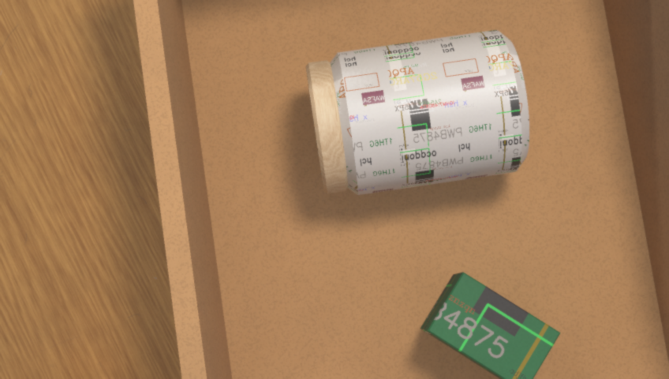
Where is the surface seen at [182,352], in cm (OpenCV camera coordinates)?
(-7.9, 8.5, 52.8)

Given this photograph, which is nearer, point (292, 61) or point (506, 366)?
point (506, 366)

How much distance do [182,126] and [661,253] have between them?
0.301 m

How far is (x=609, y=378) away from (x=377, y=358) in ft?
0.482

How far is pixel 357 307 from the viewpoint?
64.7 cm

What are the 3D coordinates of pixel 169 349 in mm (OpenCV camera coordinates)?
(-106, 102, 649)

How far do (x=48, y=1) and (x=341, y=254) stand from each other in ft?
0.841

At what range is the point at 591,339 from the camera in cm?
64.4

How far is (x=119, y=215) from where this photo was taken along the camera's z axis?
2.159ft

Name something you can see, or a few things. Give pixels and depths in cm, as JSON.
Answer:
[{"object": "box", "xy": [489, 329], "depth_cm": 59.1}]

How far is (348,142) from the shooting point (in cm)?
57.7

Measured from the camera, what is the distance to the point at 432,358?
2.110 ft

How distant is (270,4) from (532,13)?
172mm

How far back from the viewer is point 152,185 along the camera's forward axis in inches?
25.99

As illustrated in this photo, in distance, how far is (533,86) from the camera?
0.662m

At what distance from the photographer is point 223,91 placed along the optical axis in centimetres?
66.2

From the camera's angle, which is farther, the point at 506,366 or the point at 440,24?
the point at 440,24
